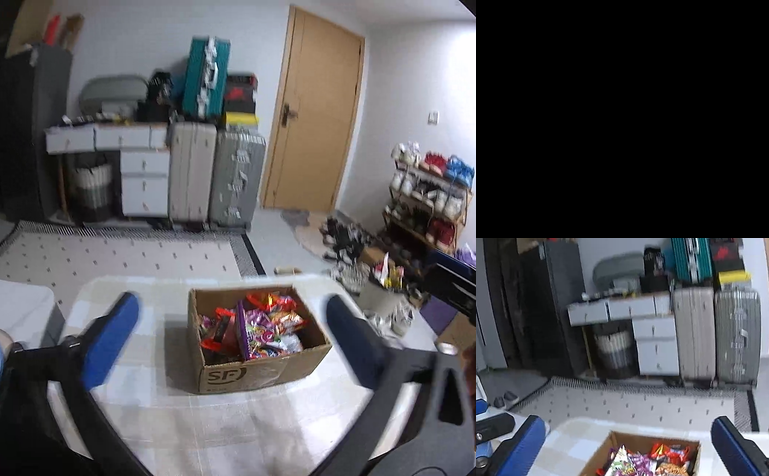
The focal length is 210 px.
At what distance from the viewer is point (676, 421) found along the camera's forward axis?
4.410 ft

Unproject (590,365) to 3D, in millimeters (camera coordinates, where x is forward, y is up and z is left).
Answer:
(2089, -84, 322)

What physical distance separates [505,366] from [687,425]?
8.631 ft

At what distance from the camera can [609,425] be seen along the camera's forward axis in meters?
0.620

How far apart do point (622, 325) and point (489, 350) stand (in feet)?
7.355

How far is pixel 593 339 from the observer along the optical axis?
6.620 ft

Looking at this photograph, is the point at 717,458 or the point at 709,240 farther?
the point at 709,240

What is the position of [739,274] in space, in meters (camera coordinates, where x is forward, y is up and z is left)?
(1.362, 0.655, -0.913)

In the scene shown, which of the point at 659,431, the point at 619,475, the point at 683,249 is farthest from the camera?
the point at 683,249

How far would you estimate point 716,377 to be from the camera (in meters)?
1.609

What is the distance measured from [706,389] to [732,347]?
0.409 meters

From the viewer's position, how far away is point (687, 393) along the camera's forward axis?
1634 mm

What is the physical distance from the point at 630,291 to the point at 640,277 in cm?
16.6

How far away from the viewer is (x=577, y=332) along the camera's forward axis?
2.057 m

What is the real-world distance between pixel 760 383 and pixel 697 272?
1.069 meters

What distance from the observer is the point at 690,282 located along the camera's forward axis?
1476 millimetres

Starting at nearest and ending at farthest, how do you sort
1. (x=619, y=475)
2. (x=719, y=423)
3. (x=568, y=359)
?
(x=719, y=423) → (x=619, y=475) → (x=568, y=359)

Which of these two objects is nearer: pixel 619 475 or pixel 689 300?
pixel 619 475

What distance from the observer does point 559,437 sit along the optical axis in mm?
590

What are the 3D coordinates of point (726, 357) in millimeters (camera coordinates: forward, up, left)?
(1492, -2, -809)

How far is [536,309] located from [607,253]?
0.938 meters

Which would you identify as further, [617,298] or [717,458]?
[617,298]

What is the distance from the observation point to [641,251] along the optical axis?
74.51 inches
